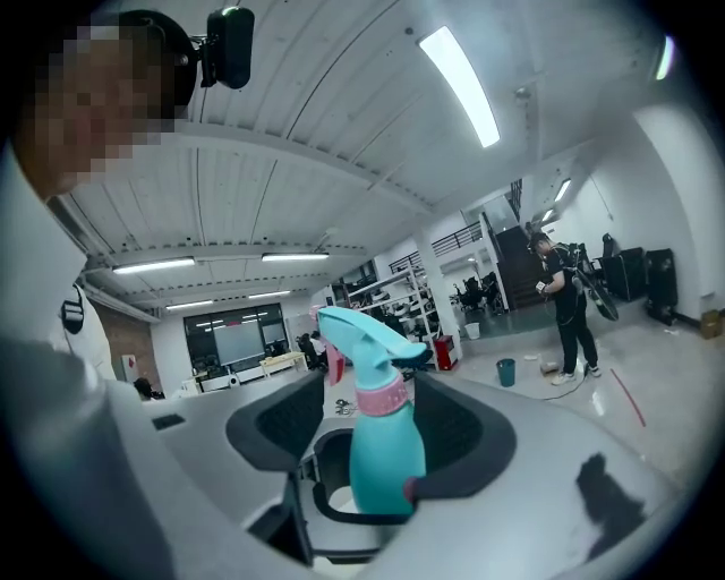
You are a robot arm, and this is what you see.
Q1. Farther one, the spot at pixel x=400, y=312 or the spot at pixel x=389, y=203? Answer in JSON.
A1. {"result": "spot at pixel x=400, y=312"}

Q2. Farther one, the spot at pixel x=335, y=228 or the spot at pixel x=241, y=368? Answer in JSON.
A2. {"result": "spot at pixel x=241, y=368"}

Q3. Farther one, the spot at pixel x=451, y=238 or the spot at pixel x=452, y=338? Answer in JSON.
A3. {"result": "spot at pixel x=451, y=238"}

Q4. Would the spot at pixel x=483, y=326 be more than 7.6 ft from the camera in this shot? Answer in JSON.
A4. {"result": true}

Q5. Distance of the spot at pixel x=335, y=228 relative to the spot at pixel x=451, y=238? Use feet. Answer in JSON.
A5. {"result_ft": 26.2}

